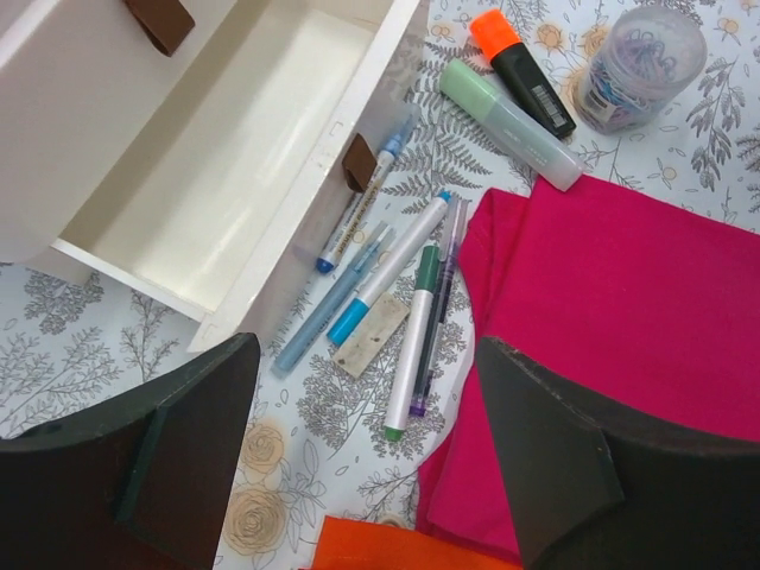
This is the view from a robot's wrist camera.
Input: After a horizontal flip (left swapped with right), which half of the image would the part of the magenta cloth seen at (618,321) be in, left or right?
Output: left
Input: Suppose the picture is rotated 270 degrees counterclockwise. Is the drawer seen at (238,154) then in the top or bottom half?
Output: top
